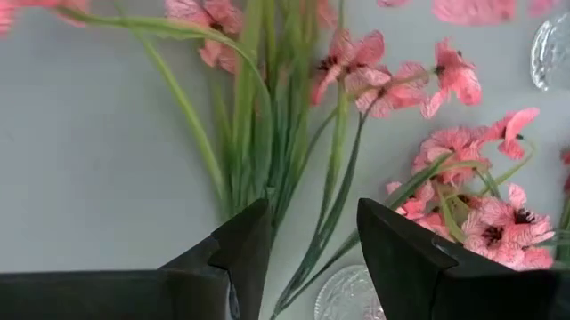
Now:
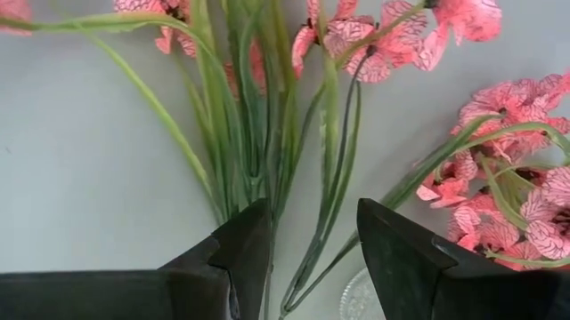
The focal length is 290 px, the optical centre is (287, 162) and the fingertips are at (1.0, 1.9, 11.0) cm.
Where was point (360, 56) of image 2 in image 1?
[369, 95]
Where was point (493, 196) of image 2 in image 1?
[443, 214]
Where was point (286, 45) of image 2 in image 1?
[310, 76]
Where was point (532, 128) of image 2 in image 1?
[471, 164]
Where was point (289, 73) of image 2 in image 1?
[308, 99]
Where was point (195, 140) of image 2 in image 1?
[217, 147]
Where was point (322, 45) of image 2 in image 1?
[342, 81]
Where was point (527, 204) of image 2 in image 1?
[467, 222]
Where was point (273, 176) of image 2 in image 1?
[279, 187]
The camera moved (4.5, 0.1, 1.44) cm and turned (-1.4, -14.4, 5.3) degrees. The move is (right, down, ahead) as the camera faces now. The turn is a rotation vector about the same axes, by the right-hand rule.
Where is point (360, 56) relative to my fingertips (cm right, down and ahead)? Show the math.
In image 1: (369, 95)
Lens distortion: small
Corrected for the turn = (369, 95) rotated by (1.4, 14.4, -5.3) degrees = (448, 68)
Shift in x = 448 - 360 = 88 px
Pixels from centre = 448 - 287 = 161 px
Depth = (focal length * move right - pixels from centre * move ahead) / shift = (290 * 4.5 - 161 * 1.44) / 88 = (1305 - 231.84) / 88 = 1073.16 / 88 = 12.2 cm
Right of the camera = (x - centre x) * depth / focal length = (360 - 287) * 12.2 / 290 = 3.1 cm
Down from the camera = (y - centre y) * depth / focal length = (56 - 162) * 12.2 / 290 = -4.5 cm
From the fingertips = (right, down, depth) - fingertips = (3.1, -4.5, 12.2) - (1.0, 1.9, 11.0) = (2.1, -6.4, 1.2) cm
Between the fingers? no
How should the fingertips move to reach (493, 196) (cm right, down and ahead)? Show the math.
In image 1: (443, 214)
Lens distortion: small
Corrected for the turn = (443, 214) rotated by (1.4, 14.4, -5.3) degrees = (558, 195)
Shift in x = 558 - 493 = 65 px
Pixels from centre = 558 - 287 = 271 px
Depth = (focal length * move right - pixels from centre * move ahead) / shift = (290 * 4.5 - 271 * 1.44) / 65 = (1305 - 390.24) / 65 = 914.76 / 65 = 14.1 cm
Right of the camera ~ 10.2 cm
Down from the camera ~ 1.6 cm
From the fingertips = (right, down, depth) - fingertips = (10.2, 1.6, 14.1) - (1.0, 1.9, 11.0) = (9.2, -0.3, 3.1) cm
Between the fingers? no
